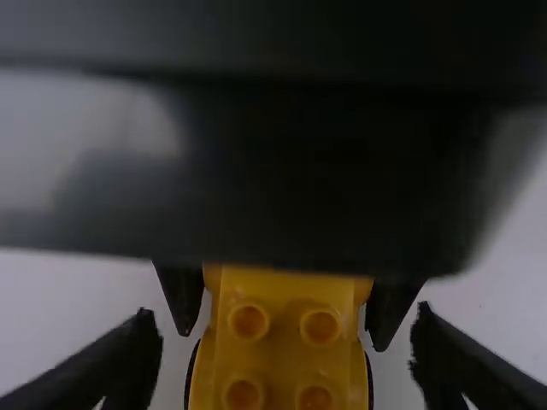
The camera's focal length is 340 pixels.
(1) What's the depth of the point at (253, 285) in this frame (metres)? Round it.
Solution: 0.09 m
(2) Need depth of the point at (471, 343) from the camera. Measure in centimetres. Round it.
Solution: 7 cm
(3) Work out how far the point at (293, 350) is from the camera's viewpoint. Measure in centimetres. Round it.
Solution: 9 cm
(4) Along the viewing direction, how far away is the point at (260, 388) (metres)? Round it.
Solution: 0.08 m
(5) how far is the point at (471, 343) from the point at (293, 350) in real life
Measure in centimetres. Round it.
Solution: 4 cm
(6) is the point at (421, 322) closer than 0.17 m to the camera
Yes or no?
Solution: Yes
